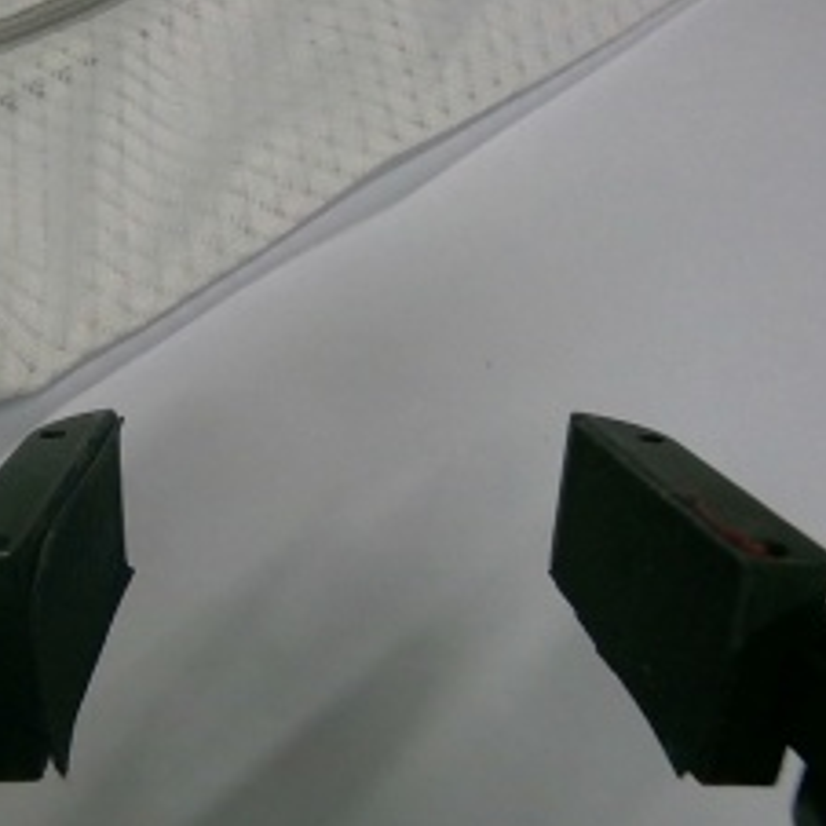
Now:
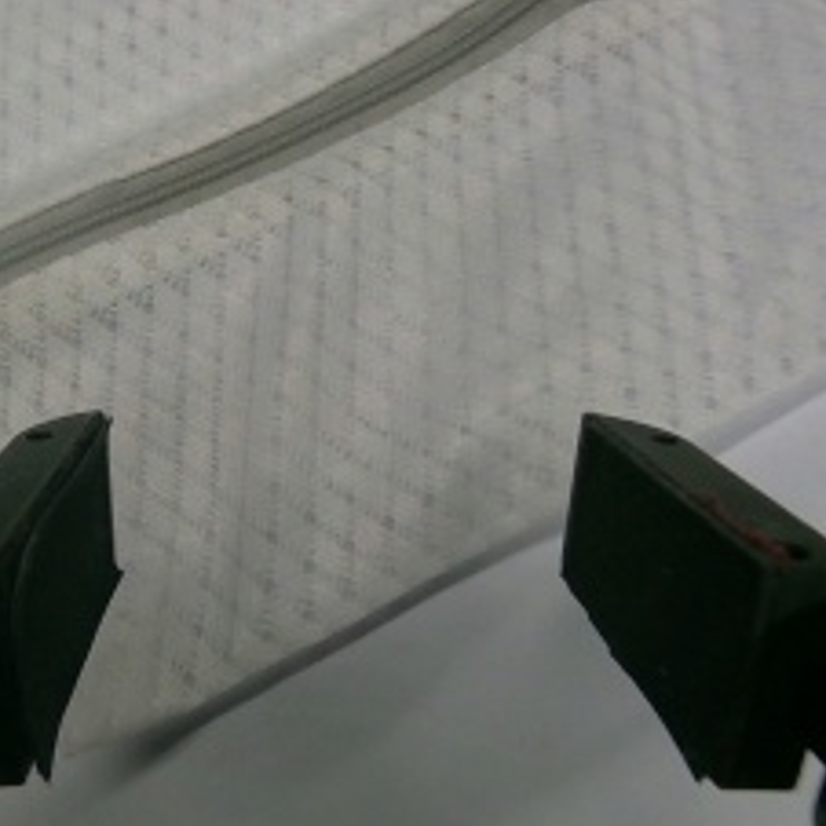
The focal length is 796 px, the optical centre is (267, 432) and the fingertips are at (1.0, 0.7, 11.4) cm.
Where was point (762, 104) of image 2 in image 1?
out of view
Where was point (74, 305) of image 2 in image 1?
out of view
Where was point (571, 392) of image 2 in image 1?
[318, 131]
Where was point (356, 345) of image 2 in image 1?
[154, 129]
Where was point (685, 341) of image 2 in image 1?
[397, 88]
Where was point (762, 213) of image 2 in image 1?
[443, 6]
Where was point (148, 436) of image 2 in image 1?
out of view
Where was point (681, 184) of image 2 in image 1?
out of view
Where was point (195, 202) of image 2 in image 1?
[16, 47]
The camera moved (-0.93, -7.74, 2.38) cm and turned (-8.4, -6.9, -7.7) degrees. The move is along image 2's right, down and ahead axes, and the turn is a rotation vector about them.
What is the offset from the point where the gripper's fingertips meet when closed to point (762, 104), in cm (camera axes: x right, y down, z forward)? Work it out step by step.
Same point in image 1: out of view, so can't triangulate
Depth ≈ 14.0 cm
Right of the camera = (x − centre x) × depth / focal length = (762 − 267) × 14.0 / 796 = 8.7 cm
Down from the camera = (y − centre y) × depth / focal length = (104 − 432) × 14.0 / 796 = -5.8 cm
Offset = (right, down, depth) − fingertips = (8.7, -5.8, 14.0) − (1.0, 0.7, 11.4) = (7.7, -6.5, 2.6) cm
Would closing now pinch that exact spot? no
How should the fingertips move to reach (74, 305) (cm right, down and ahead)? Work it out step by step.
Same point in image 1: out of view, so can't triangulate
Depth ≈ 14.1 cm
Right of the camera = (x − centre x) × depth / focal length = (74 − 267) × 14.1 / 796 = -3.4 cm
Down from the camera = (y − centre y) × depth / focal length = (305 − 432) × 14.1 / 796 = -2.2 cm
Offset = (right, down, depth) − fingertips = (-3.4, -2.2, 14.1) − (1.0, 0.7, 11.4) = (-4.4, -2.9, 2.7) cm
Would closing now pinch that exact spot? no
